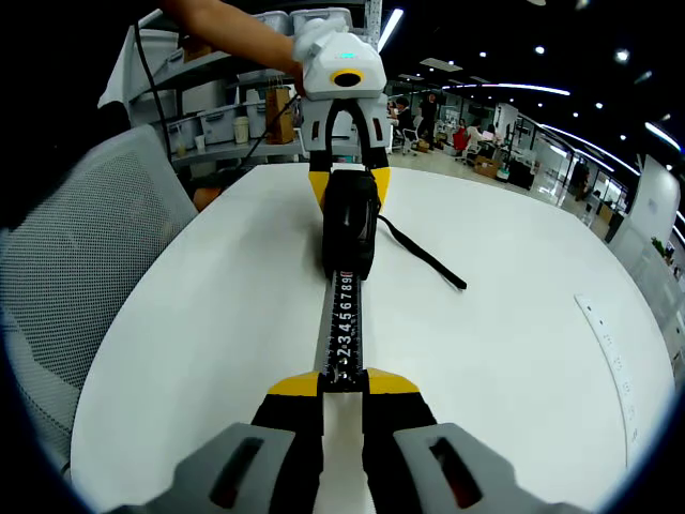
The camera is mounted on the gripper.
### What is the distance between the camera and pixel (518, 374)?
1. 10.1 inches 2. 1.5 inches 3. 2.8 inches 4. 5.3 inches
4

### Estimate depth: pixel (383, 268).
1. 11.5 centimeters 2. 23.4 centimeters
2

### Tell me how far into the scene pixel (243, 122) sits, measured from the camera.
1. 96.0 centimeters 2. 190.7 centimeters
1

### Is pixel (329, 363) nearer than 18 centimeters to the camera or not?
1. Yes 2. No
1

